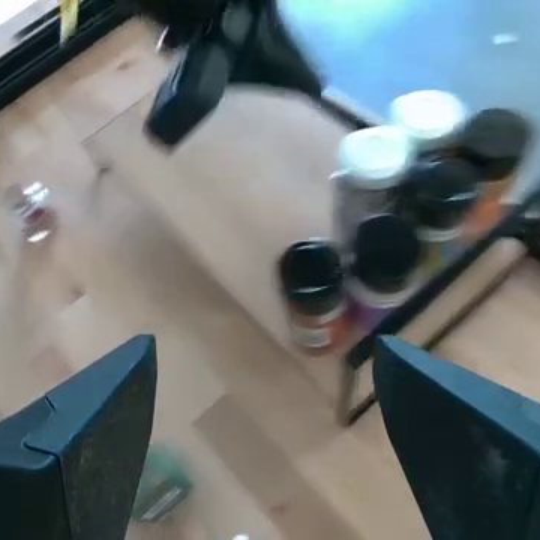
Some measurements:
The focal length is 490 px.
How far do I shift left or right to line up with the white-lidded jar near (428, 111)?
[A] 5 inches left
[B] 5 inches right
[B]

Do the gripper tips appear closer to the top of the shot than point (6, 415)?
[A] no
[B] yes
[B]

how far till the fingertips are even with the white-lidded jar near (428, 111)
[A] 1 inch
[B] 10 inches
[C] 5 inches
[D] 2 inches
[B]

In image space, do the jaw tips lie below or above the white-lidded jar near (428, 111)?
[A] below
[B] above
[A]

